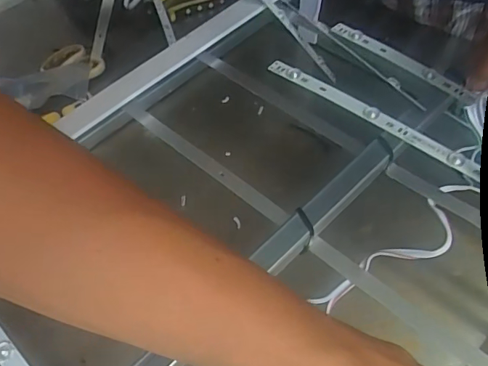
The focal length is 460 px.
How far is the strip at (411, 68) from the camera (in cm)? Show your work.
Edges: (335, 25), (472, 99)
True span ≈ 14.6 cm
Apparent span = √((472 - 335)² + (99 - 25)²) = 156 px
Depth = focal length × true span / apparent span = 460 × 14.6 / 156 = 43.1 cm
